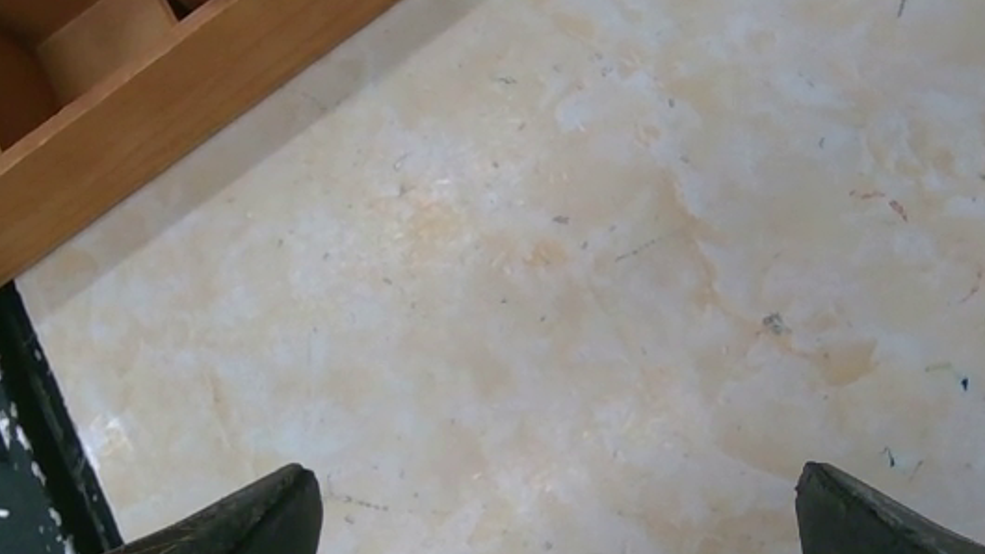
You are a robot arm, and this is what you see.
is the wooden compartment tray at <8, 82> sitting to the right of the fingers?
=> No.
Would the fingertips undershoot the wooden compartment tray at <8, 82> if the gripper advanced 20 in?
=> No.
